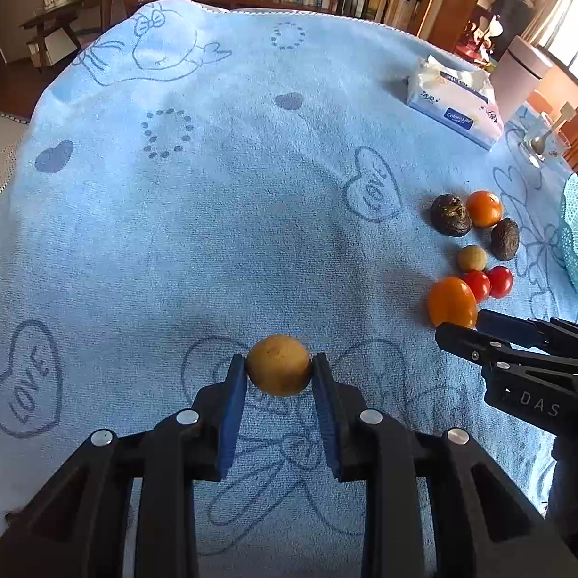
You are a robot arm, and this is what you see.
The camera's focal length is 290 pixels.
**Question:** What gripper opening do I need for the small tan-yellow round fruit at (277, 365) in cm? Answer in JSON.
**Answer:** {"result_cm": 2.5}

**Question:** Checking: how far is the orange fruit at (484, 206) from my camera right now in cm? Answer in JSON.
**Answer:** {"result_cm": 20.7}

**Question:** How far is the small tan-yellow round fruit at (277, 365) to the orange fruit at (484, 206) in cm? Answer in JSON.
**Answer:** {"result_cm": 23.5}

